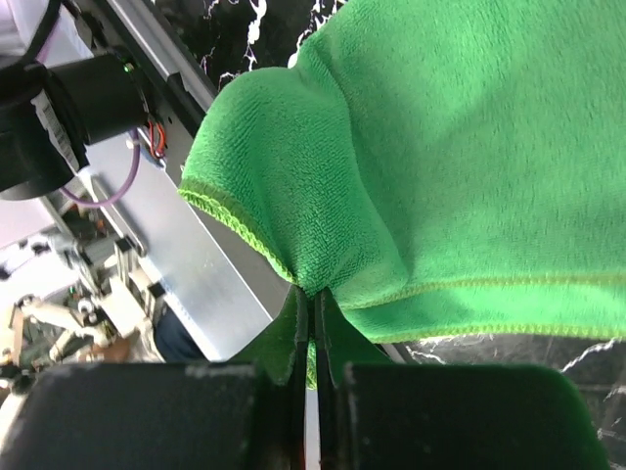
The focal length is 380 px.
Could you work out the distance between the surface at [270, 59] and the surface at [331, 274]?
14.0 cm

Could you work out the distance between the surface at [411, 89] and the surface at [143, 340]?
111.9 cm

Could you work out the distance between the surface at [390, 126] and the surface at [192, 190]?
9.0 cm

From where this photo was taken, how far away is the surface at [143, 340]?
107.8 cm

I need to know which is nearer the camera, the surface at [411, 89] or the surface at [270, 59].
the surface at [411, 89]

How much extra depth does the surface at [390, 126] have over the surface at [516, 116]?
3.5 cm

